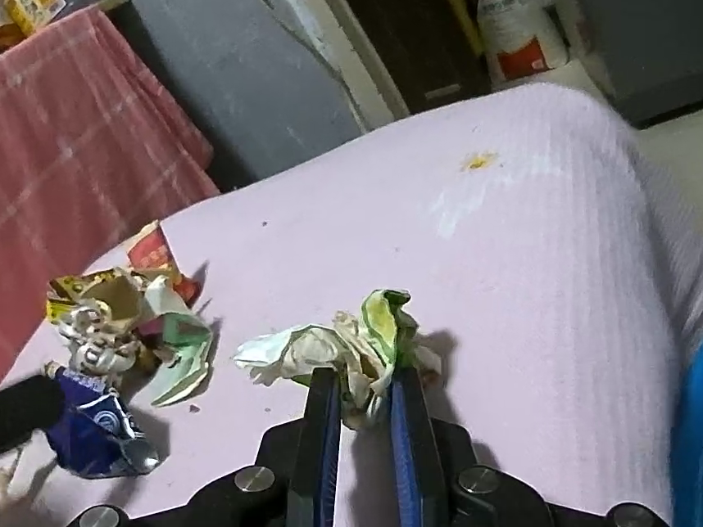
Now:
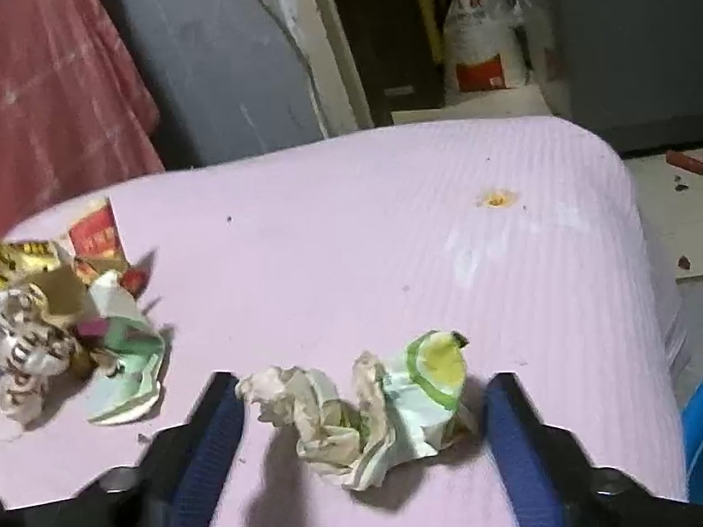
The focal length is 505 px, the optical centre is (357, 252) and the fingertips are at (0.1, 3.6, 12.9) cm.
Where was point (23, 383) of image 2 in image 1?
[97, 381]
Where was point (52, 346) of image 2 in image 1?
[119, 348]
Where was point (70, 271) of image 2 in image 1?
[126, 281]
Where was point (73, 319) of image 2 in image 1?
[133, 322]
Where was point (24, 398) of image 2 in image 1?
[99, 394]
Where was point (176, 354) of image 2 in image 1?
[222, 339]
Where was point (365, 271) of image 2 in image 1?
[367, 242]
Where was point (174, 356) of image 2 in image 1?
[221, 341]
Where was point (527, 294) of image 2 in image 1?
[498, 237]
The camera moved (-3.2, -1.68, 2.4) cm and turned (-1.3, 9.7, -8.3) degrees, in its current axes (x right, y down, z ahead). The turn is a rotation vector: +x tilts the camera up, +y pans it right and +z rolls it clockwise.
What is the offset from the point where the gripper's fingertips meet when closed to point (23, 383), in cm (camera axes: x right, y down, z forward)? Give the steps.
Match in image 1: (97, 381)
Lens distortion: too large to triangulate
Estimated depth ≈ 16.3 cm
Right of the camera ≈ -13.2 cm
Down from the camera ≈ 5.2 cm
Offset = (right, down, depth) - fingertips = (-13.2, 5.2, 16.3) - (0.1, 3.6, 12.9) = (-13.3, 1.6, 3.4) cm
Between the fingers? no
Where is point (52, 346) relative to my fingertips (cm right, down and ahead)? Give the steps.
Match in image 1: (119, 348)
Lens distortion: too large to triangulate
Estimated depth ≈ 17.3 cm
Right of the camera ≈ -12.2 cm
Down from the camera ≈ 3.8 cm
Offset = (right, down, depth) - fingertips = (-12.2, 3.8, 17.3) - (0.1, 3.6, 12.9) = (-12.3, 0.2, 4.4) cm
Between the fingers? no
